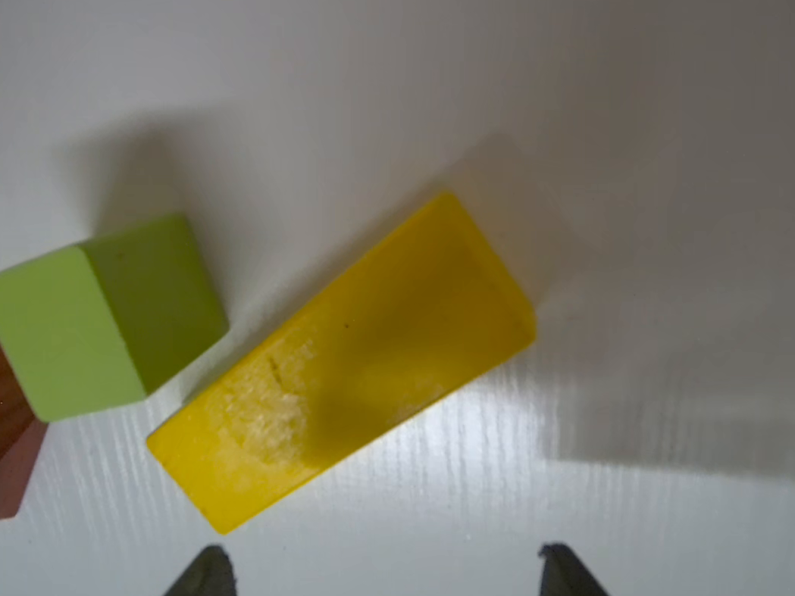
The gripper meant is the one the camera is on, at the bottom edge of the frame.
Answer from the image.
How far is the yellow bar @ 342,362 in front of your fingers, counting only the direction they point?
2.1 cm.
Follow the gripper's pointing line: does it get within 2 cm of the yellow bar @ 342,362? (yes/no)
No
